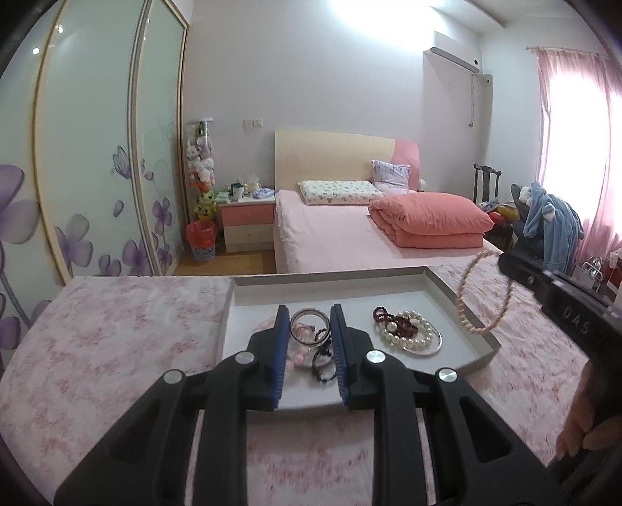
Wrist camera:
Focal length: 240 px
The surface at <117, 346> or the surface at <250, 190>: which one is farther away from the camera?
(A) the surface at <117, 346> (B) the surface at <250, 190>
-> B
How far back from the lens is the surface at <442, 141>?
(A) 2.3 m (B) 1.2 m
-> A
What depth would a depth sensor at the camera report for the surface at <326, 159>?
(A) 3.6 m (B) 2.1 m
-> B
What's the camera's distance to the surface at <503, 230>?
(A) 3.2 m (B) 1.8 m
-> B
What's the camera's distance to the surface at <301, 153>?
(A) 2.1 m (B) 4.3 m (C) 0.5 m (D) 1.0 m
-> A
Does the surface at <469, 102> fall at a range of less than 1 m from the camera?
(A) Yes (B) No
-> B
